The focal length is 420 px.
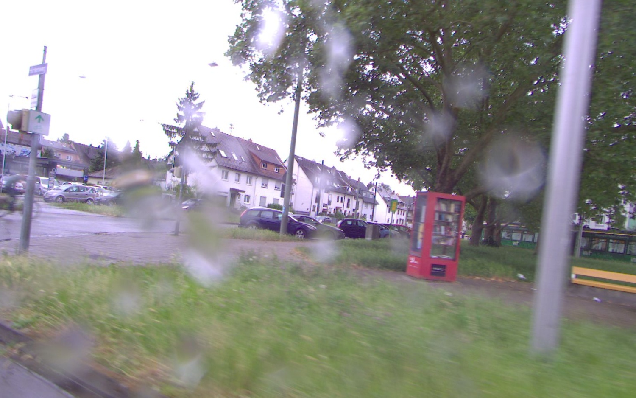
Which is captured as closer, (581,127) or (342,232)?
(581,127)

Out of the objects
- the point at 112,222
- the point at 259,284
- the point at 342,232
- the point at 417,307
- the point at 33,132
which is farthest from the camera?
the point at 342,232

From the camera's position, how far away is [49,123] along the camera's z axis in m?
8.12

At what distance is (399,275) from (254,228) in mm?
12616

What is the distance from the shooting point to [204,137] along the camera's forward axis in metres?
51.8

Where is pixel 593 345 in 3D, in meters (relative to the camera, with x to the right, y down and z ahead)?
(2.87, 1.47, 4.47)

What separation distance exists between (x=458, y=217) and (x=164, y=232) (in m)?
13.6

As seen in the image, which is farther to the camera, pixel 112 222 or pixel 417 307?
pixel 112 222

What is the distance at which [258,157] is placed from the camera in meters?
67.4

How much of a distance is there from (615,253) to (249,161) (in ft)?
156

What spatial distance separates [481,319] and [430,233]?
19.2ft

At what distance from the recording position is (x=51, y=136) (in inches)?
321

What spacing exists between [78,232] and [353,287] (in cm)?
1185

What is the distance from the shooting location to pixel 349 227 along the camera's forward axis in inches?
1232

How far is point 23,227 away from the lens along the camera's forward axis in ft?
43.4

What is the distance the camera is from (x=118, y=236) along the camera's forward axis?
15.0 m

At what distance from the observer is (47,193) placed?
31.3 m

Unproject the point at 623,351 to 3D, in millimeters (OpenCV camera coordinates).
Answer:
(3180, 1535, 4479)

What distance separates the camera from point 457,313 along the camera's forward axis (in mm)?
5258

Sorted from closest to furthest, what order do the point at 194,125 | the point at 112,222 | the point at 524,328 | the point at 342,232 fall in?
the point at 524,328 → the point at 112,222 → the point at 342,232 → the point at 194,125

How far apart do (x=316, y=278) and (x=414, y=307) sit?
6.82ft

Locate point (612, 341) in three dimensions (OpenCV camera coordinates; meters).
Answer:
(3.27, 1.52, 4.77)

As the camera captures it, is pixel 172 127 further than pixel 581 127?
Yes
